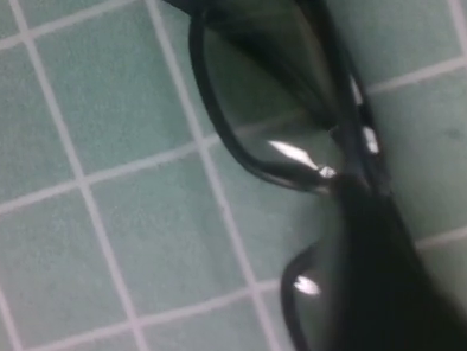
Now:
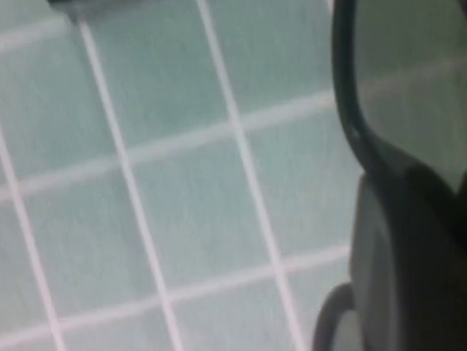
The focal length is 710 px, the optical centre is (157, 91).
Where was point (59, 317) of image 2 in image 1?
[86, 173]
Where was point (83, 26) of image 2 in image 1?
out of view
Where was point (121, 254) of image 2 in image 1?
[150, 102]
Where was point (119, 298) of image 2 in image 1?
[149, 150]
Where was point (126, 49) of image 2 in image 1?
out of view
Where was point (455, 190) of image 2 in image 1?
on the gripper
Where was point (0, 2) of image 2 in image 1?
out of view
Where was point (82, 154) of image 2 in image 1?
out of view
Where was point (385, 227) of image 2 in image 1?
on the gripper
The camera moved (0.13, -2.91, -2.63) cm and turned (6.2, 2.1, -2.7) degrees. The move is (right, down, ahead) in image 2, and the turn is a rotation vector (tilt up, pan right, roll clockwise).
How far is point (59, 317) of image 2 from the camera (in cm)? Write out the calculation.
Match in image 1: (86, 173)
Lens distortion: small
Without the rotation = (86, 173) rotated by (-6.2, -2.1, 2.7) degrees = (52, 249)
Disparity in y = 249 - 317 = -68 px
Pixels from centre = 249 - 91 = 158 px
Depth = (focal length * move down - pixels from centre * move ahead) / disparity = (710 * (-2.91) - 158 * (-2.63)) / (-68) = (-2066.1 - (-415.54)) / (-68) = -1650.56 / (-68) = 24.3 cm
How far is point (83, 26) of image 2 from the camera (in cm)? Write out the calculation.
Match in image 1: out of view, so can't triangulate
Depth by eye: about 23.9 cm
